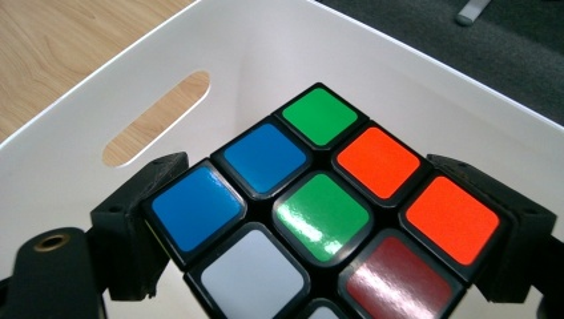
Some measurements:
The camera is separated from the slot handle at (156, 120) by 30 cm.
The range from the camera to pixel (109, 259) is 7 cm.
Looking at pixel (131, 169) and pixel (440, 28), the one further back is pixel (440, 28).
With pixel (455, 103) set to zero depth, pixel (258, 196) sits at -7 cm.
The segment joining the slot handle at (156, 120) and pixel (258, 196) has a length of 27 cm.
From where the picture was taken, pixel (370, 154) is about 8 cm away.
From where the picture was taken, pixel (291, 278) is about 6 cm away.
